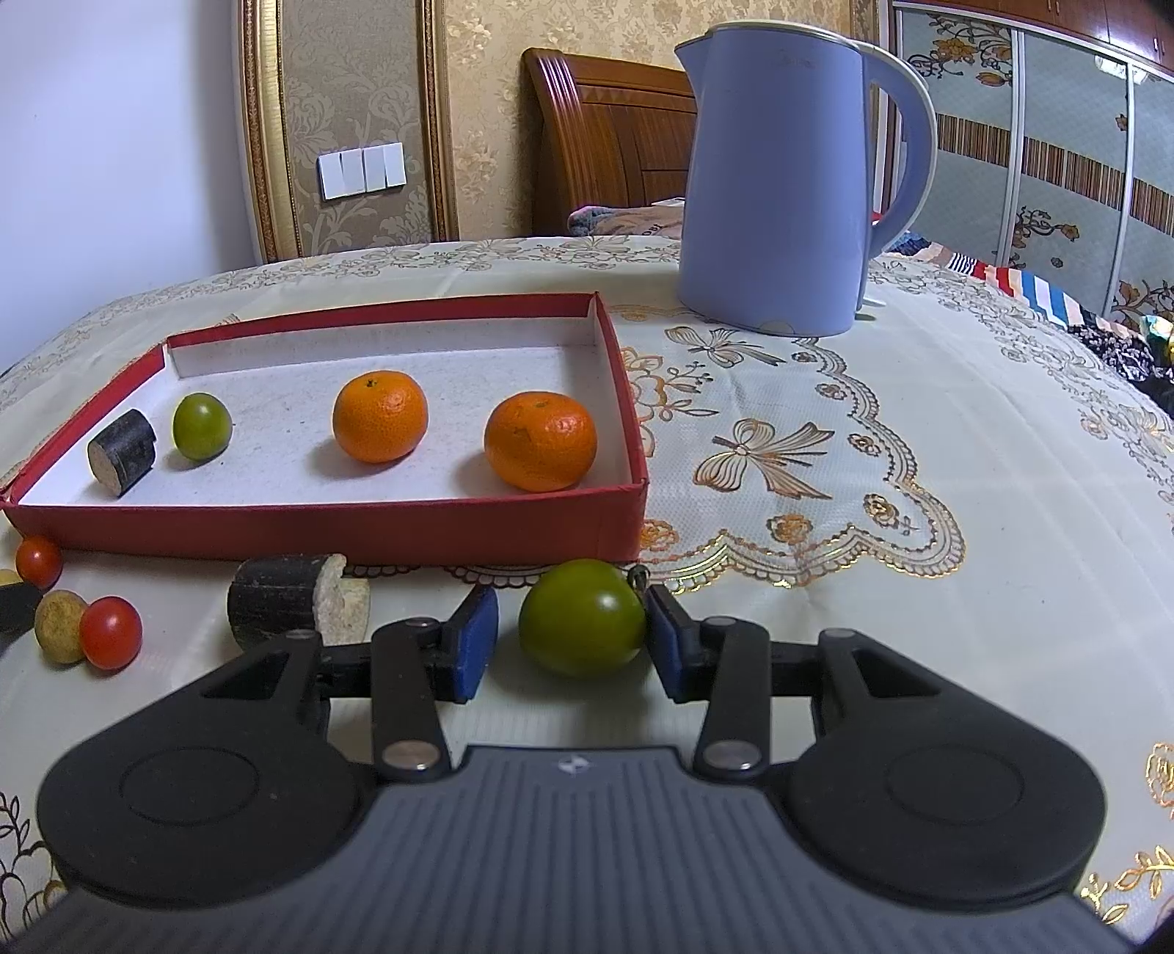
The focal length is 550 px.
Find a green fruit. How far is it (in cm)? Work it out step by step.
Location: (580, 621)
Endpoints: (519, 618), (645, 618)
Size in pixels = 645 - 519 = 126 px
True size ≈ 3.0 cm
Distance = focal length * true size / size in pixels = 550 * 3.0 / 126 = 13.1 cm
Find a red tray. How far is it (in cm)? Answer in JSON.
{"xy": [283, 488], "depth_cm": 22.2}
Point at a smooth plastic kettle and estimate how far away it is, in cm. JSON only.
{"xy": [780, 236], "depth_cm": 33.3}
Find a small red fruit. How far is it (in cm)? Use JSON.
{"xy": [119, 627], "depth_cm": 13.6}
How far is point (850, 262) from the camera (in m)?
0.344
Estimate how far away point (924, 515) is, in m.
0.198
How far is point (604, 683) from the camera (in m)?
0.147
